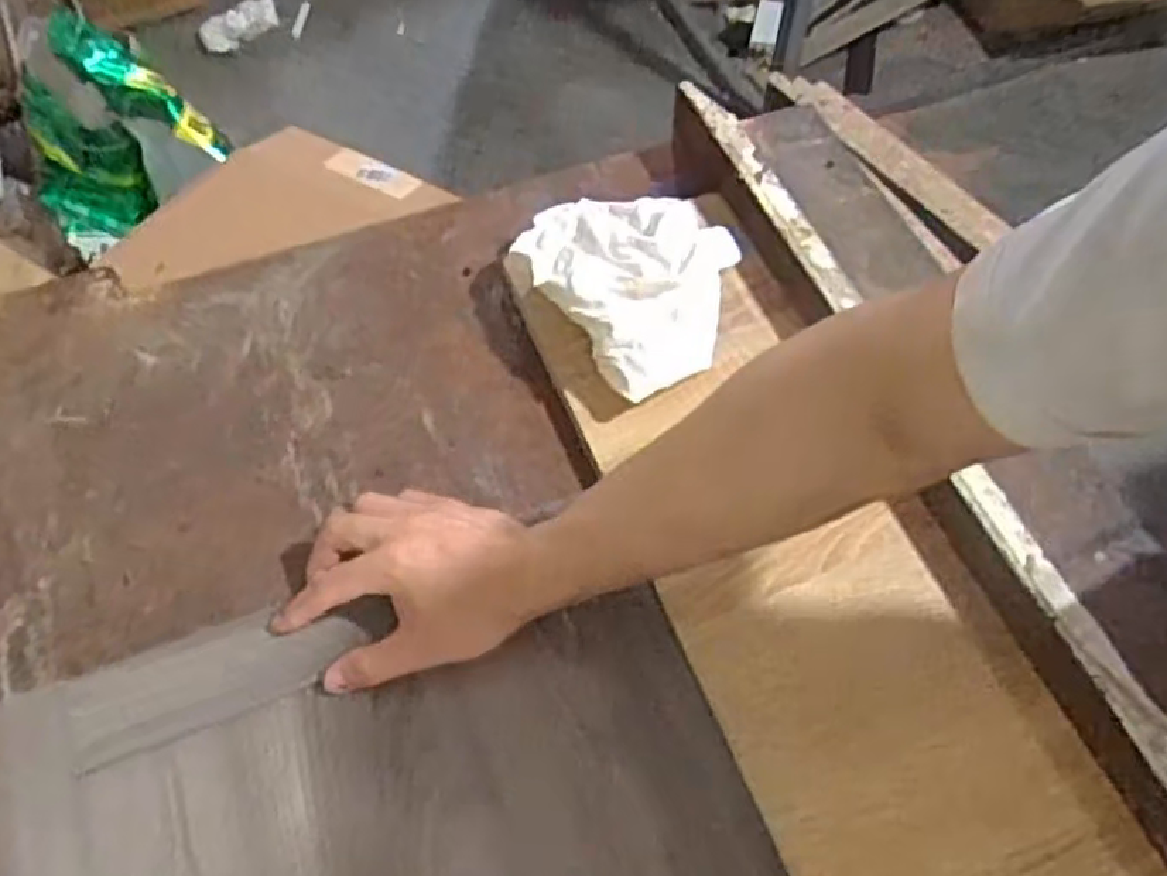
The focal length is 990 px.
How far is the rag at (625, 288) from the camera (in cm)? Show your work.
Endpoints: (577, 200), (708, 369)
Actual size ≈ 15.2 cm
Size in the image = sqrt((708 - 577)^2 + (369 - 200)^2) = 214 px
Distance from the camera = focal length * actual size / size in the image = 990 * 15.2 / 214 = 70.3 cm
